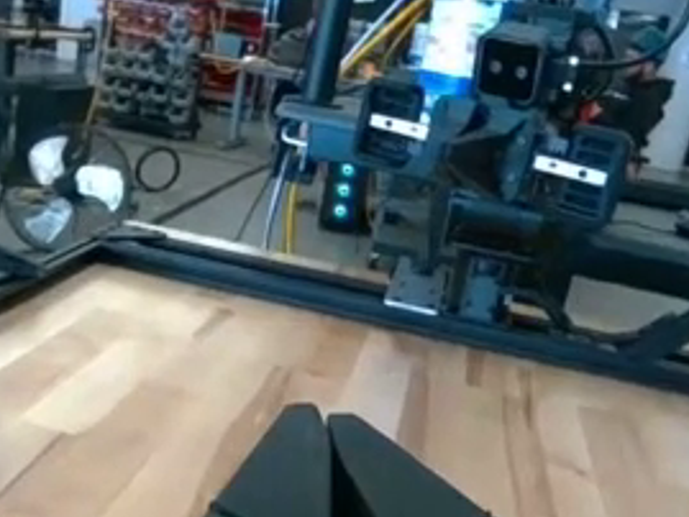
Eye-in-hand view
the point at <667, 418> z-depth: 20.1 in.
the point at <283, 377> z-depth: 18.3 in.
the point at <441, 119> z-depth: 22.2 in.
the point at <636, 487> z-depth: 17.1 in.
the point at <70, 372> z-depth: 16.7 in.
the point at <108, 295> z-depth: 20.5 in.
